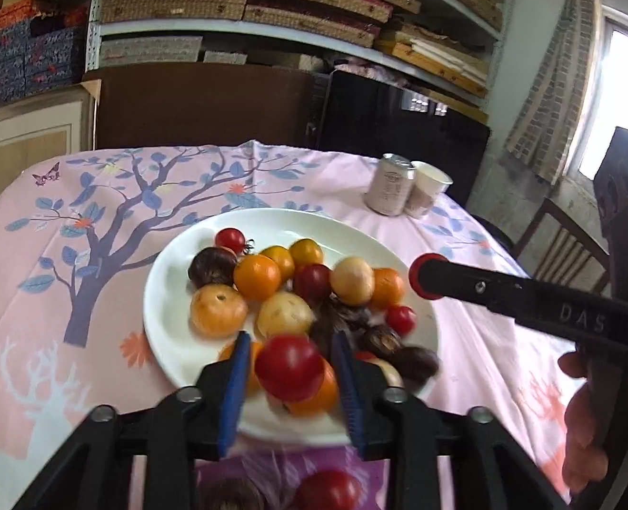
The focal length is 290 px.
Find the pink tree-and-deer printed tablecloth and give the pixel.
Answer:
(34, 288)

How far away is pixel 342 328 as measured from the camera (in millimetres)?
201

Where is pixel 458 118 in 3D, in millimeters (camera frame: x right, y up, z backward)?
(716, 667, -1195)

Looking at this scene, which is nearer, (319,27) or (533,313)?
(533,313)

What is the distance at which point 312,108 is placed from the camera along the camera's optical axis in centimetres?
107.3

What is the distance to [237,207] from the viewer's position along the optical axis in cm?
38.0

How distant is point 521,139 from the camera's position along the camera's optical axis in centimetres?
114.3

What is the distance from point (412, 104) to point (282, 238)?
42.83 inches

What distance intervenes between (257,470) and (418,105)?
133.2cm

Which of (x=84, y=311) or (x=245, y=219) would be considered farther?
(x=245, y=219)

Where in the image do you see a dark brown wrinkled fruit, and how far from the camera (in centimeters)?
[231,507], 11.3 centimeters

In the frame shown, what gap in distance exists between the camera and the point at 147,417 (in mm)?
65

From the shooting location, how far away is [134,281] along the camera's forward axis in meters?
0.237

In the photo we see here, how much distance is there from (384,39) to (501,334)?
1.264 m

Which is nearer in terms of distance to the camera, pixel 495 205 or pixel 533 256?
pixel 533 256

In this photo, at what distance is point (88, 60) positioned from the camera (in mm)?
647

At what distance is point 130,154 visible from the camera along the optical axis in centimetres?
43.3

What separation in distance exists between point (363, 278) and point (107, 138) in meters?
1.084

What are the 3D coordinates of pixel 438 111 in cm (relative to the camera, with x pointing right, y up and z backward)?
(58.0, 66.0, -114.1)

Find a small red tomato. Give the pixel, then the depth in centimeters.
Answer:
(329,497), 12.2 centimeters
